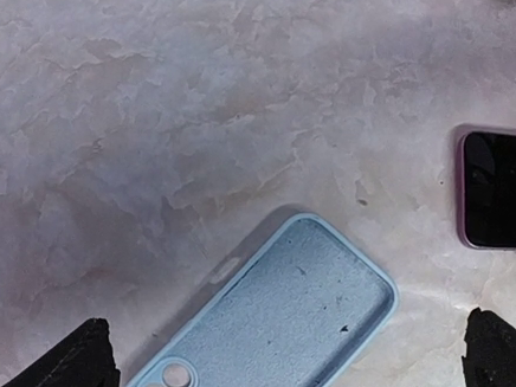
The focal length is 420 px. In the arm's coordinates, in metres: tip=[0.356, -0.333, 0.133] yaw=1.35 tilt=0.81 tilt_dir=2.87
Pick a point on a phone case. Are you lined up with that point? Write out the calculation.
Phone case: at (284, 328)
Going straight down, the gripper lands at: (276, 312)
Gap right in the image ~ 0.004 m
Gap up in the image ~ -0.009 m
Image right, in the arm's axes = (cos(yaw), sin(yaw)) = (cos(1.35), sin(1.35)) = (0.219, 0.976)
Image up, in the arm's axes = (-sin(yaw), cos(yaw)) = (-0.976, 0.219)
Move = gap right * image right + gap up * image up = 0.004 * (0.219, 0.976) + (-0.009) * (-0.976, 0.219) = (0.010, 0.002) m
Goal = tip + move = (0.356, -0.333) + (0.010, 0.002) = (0.366, -0.331) m
Length of the move = sqrt(0.010**2 + 0.002**2) = 0.010 m
Lined up (within 0.02 m)? 0.010 < 0.02, so yes
